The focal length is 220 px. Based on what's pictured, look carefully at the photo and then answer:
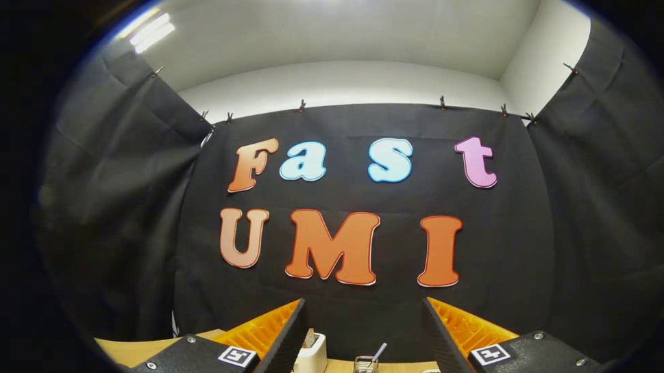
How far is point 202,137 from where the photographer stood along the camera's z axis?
1.339m

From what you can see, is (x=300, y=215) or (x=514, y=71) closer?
(x=300, y=215)

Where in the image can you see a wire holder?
(366, 370)

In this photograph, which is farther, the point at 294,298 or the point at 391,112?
the point at 391,112

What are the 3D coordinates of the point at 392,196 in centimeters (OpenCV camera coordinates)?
(22.3, 4.2, 81.2)

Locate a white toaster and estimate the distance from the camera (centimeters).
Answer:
(310,358), 41.6 centimeters

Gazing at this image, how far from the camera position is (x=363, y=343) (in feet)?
1.968

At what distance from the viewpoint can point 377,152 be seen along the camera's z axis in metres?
0.924

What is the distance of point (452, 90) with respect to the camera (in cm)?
151.8

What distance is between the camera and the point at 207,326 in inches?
30.44

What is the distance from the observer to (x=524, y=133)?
801 mm

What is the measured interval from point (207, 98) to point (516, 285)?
9.939 feet

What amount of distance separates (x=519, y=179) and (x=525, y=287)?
1.698 feet

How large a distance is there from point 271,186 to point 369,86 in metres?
1.266

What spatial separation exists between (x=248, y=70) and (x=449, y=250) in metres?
2.628

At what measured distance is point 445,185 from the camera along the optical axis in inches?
30.72

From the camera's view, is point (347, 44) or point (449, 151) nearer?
point (449, 151)

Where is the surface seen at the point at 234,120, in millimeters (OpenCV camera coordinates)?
(-661, -513, 1350)

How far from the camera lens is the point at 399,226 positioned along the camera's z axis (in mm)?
751
